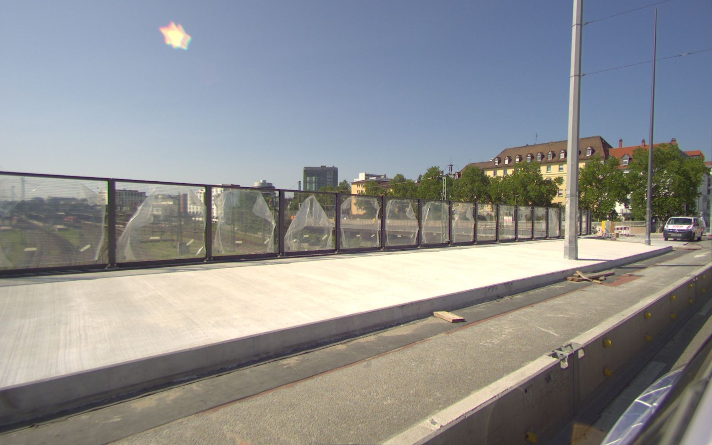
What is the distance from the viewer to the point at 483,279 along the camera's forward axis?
25.6 ft

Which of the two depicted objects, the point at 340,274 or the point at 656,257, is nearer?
the point at 340,274

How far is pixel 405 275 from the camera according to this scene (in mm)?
7853

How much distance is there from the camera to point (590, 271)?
10632 mm

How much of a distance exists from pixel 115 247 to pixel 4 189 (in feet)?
6.62

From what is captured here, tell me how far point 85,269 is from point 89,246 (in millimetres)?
433

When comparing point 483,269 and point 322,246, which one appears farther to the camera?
point 322,246

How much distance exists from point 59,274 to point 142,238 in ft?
5.25

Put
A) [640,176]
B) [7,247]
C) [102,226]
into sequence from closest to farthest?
1. [7,247]
2. [102,226]
3. [640,176]

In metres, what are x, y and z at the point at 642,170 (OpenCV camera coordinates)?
(55.22, -8.73, 69.83)

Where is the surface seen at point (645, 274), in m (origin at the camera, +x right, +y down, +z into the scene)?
(8.28, 1.53, 10.35)

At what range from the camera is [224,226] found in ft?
30.2

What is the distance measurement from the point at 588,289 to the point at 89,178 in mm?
10595

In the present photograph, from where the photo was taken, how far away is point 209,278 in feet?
22.8

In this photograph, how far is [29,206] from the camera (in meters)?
6.86

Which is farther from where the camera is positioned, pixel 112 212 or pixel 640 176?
pixel 640 176

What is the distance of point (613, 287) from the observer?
8.11 metres

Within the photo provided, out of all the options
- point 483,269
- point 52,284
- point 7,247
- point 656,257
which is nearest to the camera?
point 52,284

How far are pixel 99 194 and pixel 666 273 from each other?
14377mm

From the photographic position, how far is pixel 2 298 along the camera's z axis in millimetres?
5148

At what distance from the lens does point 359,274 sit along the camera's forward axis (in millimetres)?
7769

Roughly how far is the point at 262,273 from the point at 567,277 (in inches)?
311

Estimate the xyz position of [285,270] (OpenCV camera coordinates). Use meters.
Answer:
(-1.43, 1.09, 8.02)
